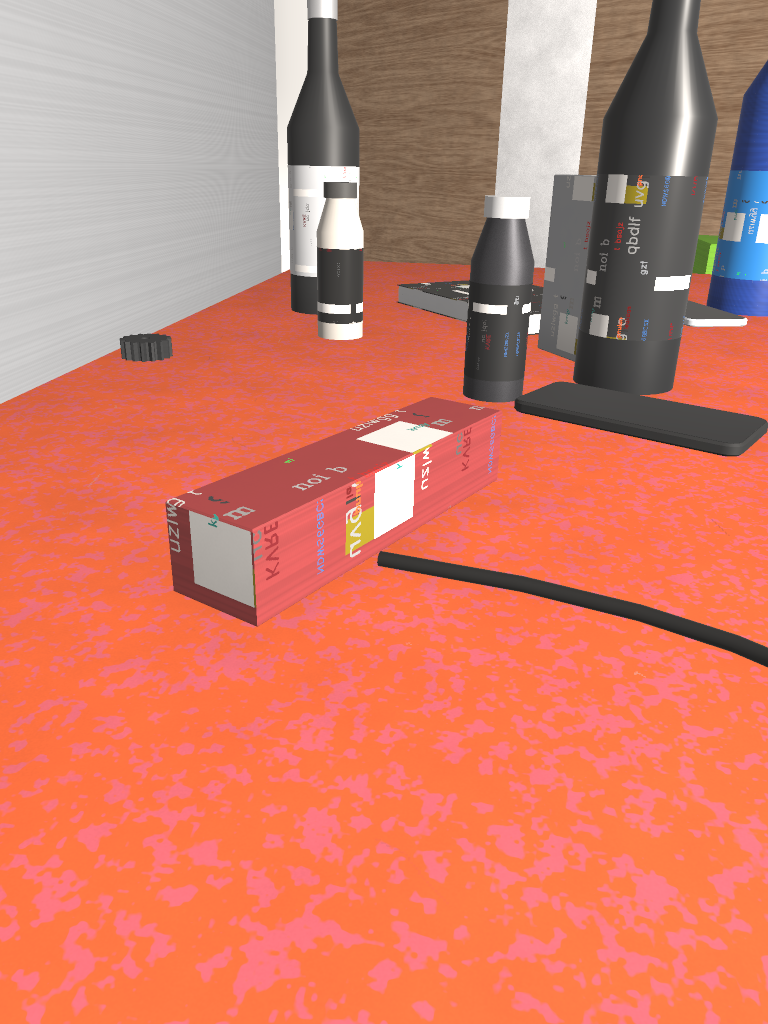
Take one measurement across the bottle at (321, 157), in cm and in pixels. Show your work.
Real size ~ 7.2 cm
Edges: (288, 157), (358, 157)
Size in the image = 358 - 288 = 70 px
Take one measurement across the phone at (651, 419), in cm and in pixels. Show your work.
Real size ~ 15.2 cm
Edges: (522, 396), (758, 439)
Size in the image = sqrt((758 - 522)**2 + (439 - 396)**2) = 240 px
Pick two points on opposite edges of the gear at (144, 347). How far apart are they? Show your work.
Real size ~ 4.0 cm
Edges: (121, 349), (171, 345)
Size in the image = sqrt((171 - 121)**2 + (349 - 345)**2) = 50 px
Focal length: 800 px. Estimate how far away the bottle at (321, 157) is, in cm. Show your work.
Distance = focal length * real size / size in the image = 800 * 7.2 / 70 = 82.3 cm
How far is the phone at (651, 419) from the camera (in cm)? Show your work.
Distance = focal length * real size / size in the image = 800 * 15.2 / 240 = 50.7 cm
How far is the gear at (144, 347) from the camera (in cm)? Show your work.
Distance = focal length * real size / size in the image = 800 * 4.0 / 50 = 64.0 cm
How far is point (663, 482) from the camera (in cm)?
43.0
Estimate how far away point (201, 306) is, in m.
1.046
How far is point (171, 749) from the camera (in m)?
0.227
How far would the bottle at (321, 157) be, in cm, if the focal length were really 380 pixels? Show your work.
Distance = focal length * real size / size in the image = 380 * 7.2 / 70 = 39.1 cm
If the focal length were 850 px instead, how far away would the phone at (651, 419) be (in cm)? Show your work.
Distance = focal length * real size / size in the image = 850 * 15.2 / 240 = 53.8 cm
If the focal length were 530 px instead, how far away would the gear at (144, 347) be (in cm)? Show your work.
Distance = focal length * real size / size in the image = 530 * 4.0 / 50 = 42.4 cm
